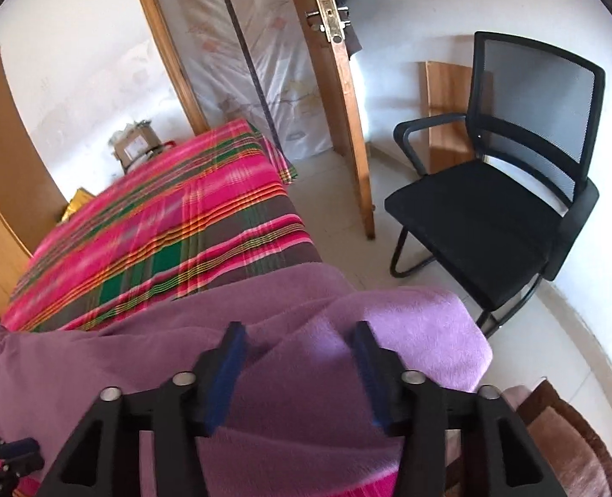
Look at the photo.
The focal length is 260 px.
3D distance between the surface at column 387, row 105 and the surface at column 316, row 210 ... 0.71 metres
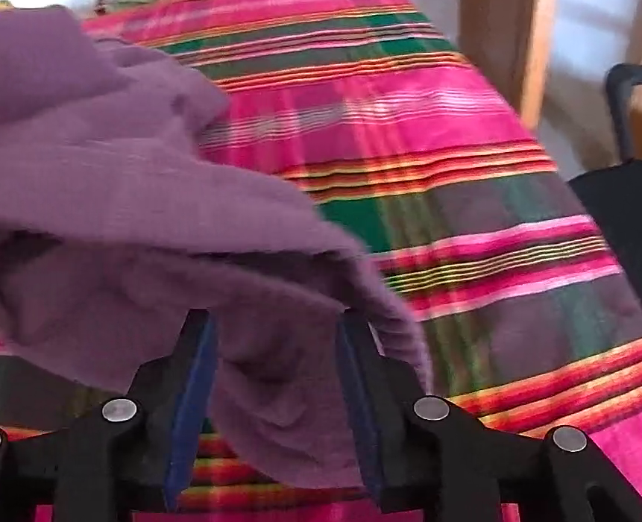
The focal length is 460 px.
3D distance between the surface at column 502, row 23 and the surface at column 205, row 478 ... 1.20 metres
